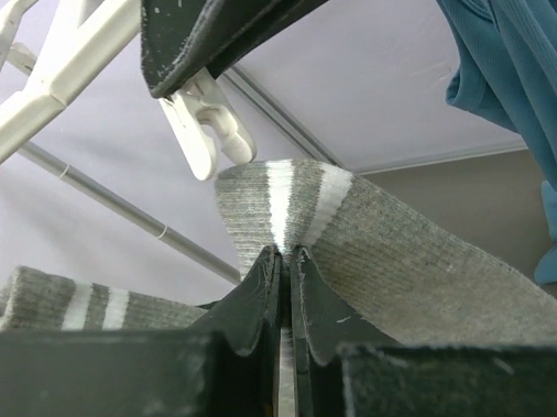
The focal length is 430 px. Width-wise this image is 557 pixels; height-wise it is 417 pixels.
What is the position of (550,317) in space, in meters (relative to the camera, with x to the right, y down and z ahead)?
(0.099, 0.039, 0.154)

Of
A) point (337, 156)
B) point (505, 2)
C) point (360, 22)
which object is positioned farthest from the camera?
point (337, 156)

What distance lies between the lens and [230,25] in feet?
0.362

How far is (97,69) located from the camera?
163mm

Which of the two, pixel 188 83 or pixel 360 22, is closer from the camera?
pixel 188 83

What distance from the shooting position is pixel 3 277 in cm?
56.3

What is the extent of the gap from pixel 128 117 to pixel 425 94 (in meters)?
0.453

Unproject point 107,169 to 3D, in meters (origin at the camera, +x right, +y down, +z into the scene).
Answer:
(-0.254, -0.057, 0.639)

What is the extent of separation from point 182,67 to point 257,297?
0.076 meters

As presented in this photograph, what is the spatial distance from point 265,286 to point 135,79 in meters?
0.647

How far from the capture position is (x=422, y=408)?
0.031 m

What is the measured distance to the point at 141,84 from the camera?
67.8 cm

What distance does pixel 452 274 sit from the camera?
0.147 m

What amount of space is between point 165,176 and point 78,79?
21.43 inches

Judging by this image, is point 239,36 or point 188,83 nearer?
point 239,36

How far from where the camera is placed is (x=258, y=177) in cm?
13.5

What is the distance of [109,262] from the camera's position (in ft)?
2.120

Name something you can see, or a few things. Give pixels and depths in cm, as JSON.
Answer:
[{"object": "grey sock", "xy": [399, 256], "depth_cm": 14.2}, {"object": "white clip", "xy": [192, 133], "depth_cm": 14.7}]
